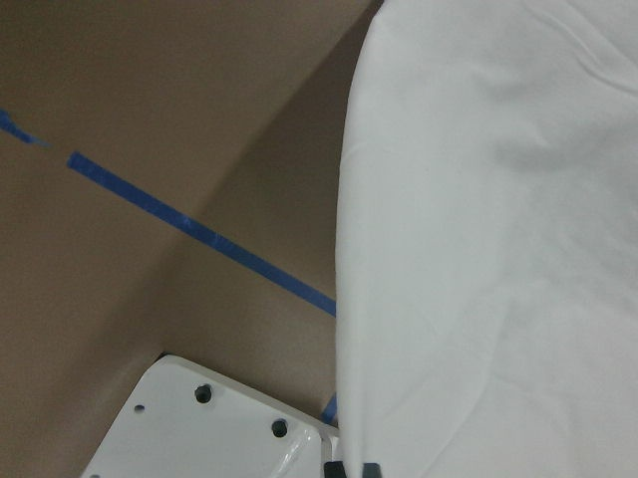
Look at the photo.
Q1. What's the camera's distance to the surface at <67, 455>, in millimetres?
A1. Looks like 320 mm.

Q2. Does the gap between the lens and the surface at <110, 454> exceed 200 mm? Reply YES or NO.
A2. YES

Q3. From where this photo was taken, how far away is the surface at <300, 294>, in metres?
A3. 0.321 m, roughly.

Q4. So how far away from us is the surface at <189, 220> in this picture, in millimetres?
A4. The camera is 295 mm from the surface at <189, 220>.

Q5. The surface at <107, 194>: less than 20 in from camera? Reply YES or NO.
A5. YES

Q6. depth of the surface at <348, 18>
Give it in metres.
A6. Looks like 0.286 m.

